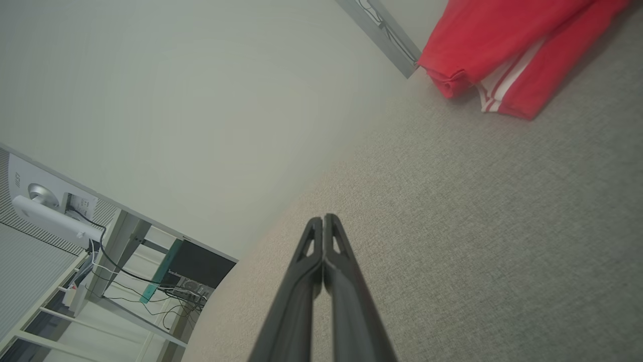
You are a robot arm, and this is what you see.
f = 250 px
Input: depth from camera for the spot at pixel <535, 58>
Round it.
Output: roughly 0.18 m
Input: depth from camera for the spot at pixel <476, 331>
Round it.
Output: roughly 0.15 m
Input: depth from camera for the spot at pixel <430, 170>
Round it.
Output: roughly 0.24 m
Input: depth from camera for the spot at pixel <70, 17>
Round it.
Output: roughly 0.57 m
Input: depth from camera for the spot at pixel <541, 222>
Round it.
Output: roughly 0.15 m
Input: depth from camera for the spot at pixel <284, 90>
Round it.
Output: roughly 0.71 m
